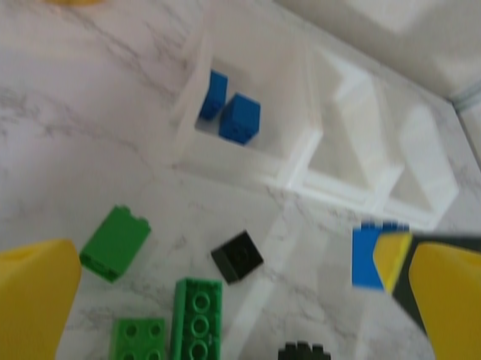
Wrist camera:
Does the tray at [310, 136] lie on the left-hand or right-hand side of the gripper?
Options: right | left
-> right
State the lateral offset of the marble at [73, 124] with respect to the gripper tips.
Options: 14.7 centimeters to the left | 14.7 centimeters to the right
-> 14.7 centimeters to the left
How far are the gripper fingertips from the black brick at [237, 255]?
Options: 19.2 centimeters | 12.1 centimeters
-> 19.2 centimeters
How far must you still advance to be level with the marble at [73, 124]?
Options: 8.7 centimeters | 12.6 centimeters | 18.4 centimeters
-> 18.4 centimeters
